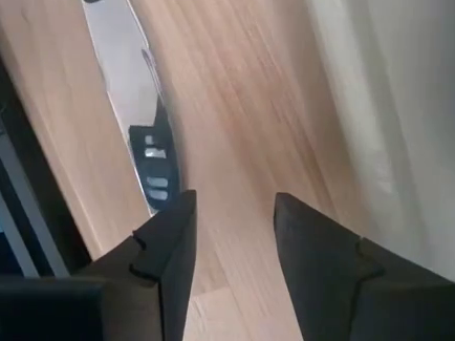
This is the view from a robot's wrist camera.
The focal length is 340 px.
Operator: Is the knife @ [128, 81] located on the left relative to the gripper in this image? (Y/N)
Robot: Y
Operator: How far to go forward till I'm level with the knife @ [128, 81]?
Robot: 0.026 m
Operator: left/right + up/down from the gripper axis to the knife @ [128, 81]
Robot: left: 0.038 m, up: 0.037 m
